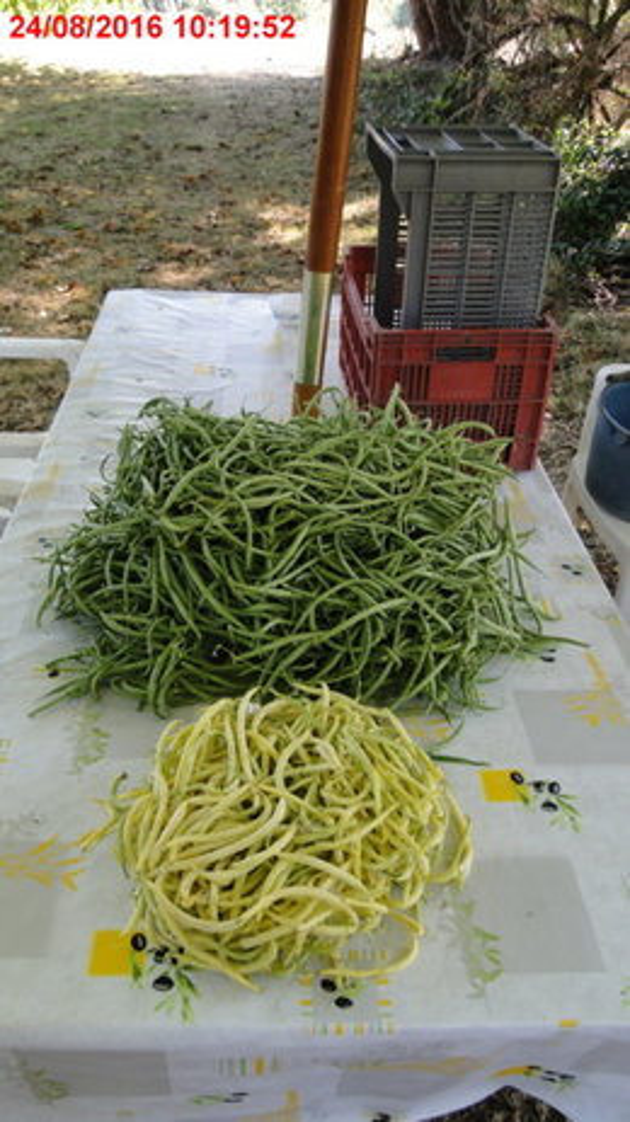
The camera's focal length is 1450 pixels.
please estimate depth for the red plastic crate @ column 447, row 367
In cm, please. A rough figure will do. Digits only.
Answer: 247
